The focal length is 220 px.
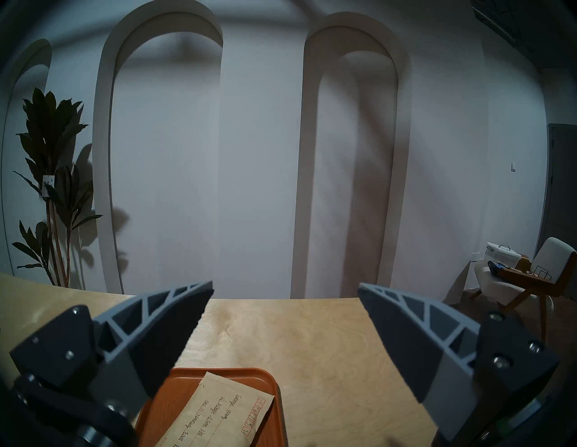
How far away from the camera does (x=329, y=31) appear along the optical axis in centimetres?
145.0

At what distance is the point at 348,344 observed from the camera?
1.236 feet

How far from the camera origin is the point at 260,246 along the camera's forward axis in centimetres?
148.6

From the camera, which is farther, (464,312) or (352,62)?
(464,312)

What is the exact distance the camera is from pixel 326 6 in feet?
4.010

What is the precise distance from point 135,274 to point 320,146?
1713 millimetres

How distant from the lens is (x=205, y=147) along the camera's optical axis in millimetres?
1456

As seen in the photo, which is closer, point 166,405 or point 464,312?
point 166,405

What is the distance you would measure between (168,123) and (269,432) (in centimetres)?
167.7

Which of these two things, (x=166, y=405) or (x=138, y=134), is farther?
(x=138, y=134)

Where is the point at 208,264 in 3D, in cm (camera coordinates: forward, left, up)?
(163.1, 58.5, -32.6)

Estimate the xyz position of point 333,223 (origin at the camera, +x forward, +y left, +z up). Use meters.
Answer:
(1.742, -0.387, -0.012)

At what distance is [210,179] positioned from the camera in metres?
1.503

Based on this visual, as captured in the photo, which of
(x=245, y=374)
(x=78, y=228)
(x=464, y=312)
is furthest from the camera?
(x=464, y=312)

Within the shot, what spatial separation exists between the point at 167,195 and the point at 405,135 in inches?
70.61

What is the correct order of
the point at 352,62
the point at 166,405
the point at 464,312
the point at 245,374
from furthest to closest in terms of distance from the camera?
the point at 464,312 > the point at 352,62 > the point at 245,374 > the point at 166,405

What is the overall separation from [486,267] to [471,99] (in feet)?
4.724

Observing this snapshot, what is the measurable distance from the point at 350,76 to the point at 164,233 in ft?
5.957

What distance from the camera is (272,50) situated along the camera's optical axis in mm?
1241

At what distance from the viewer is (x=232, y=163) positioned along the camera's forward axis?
1.354 m

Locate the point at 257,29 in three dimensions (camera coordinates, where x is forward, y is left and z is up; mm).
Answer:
(1197, 176, 1194)

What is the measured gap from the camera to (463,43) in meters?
1.423

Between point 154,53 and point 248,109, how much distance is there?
0.835 m
